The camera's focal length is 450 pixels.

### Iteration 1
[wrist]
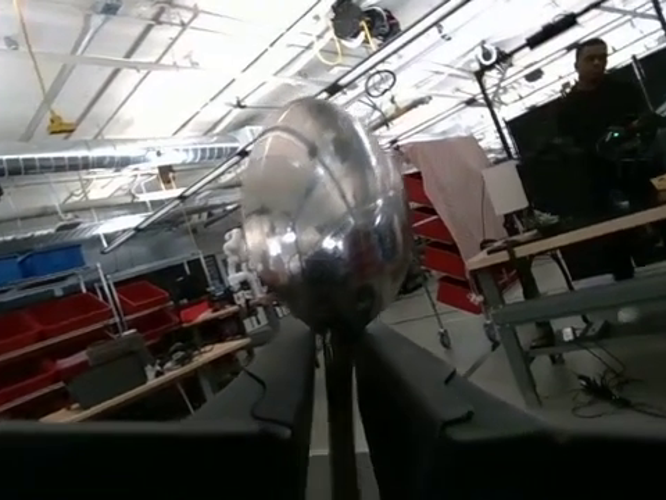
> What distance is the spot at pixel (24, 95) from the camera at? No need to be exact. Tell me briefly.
The depth of the spot at pixel (24, 95) is 3.1 m.

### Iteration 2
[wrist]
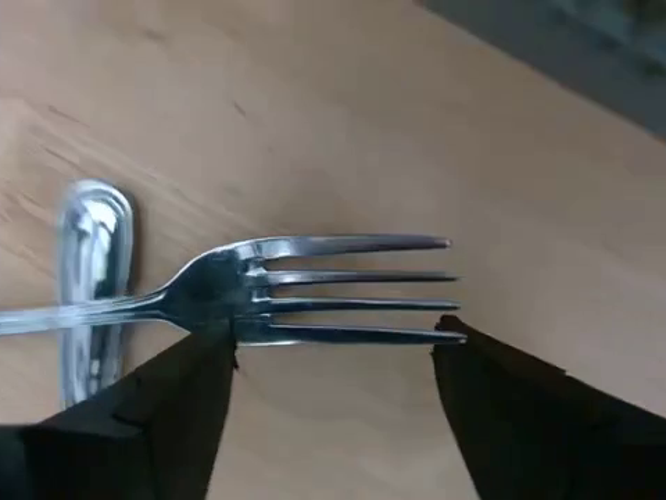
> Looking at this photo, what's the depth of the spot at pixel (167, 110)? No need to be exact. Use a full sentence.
The camera sees the spot at pixel (167, 110) at a depth of 0.1 m.
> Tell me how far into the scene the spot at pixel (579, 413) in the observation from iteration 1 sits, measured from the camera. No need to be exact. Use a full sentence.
Along the camera's viewing axis, the spot at pixel (579, 413) in the observation from iteration 1 is 2.2 m out.

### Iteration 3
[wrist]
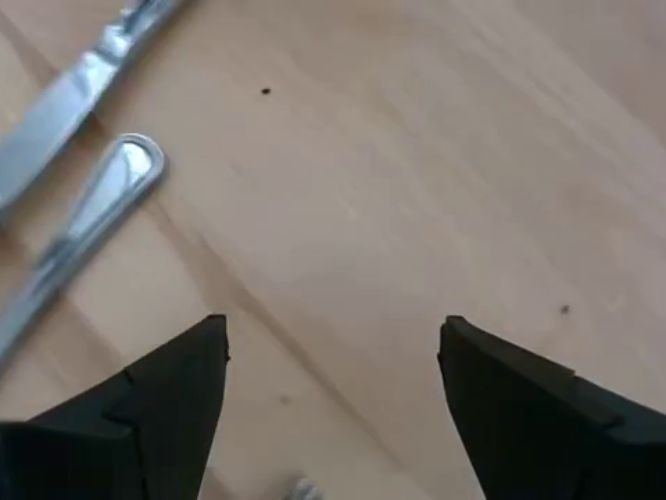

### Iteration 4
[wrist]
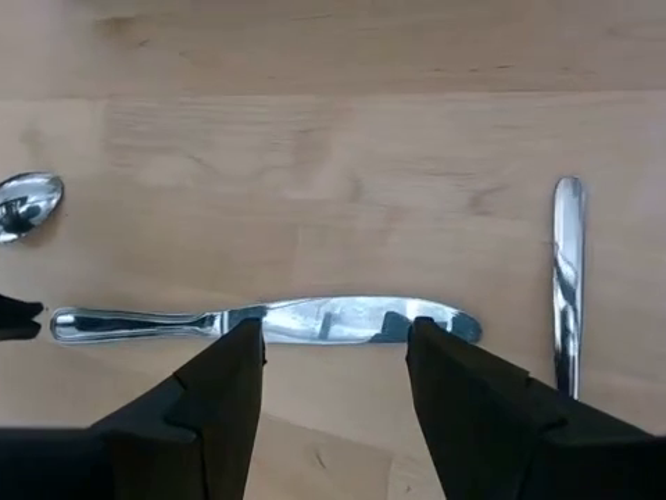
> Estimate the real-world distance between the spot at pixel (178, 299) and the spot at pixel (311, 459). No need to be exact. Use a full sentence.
The straight-line distance between the spot at pixel (178, 299) and the spot at pixel (311, 459) is 0.1 m.
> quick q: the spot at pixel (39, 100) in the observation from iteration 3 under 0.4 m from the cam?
Yep.
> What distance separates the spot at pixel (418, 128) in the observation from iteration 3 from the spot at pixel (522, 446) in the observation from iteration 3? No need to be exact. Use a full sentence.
The vector from the spot at pixel (418, 128) in the observation from iteration 3 to the spot at pixel (522, 446) in the observation from iteration 3 has a length of 0.1 m.
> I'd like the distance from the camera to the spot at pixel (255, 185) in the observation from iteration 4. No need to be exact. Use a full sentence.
Relative to the camera, the spot at pixel (255, 185) in the observation from iteration 4 sits at a depth of 0.2 m.
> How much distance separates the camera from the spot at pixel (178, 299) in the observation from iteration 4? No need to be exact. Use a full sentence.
The picture puts the spot at pixel (178, 299) in the observation from iteration 4 at a depth of 0.2 m.
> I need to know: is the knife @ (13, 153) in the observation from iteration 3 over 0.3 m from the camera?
Nope.
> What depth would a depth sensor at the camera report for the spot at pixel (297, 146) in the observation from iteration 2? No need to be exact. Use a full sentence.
From the lens, the spot at pixel (297, 146) in the observation from iteration 2 is about 0.1 m away.
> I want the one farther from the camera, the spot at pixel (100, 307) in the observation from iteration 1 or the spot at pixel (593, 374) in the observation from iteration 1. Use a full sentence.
Comparing the spot at pixel (593, 374) in the observation from iteration 1 and the spot at pixel (100, 307) in the observation from iteration 1, the more distant object is the spot at pixel (100, 307) in the observation from iteration 1.
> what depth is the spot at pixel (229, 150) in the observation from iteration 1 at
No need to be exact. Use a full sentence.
As far as I can tell, the spot at pixel (229, 150) in the observation from iteration 1 is 4.9 m from the camera.
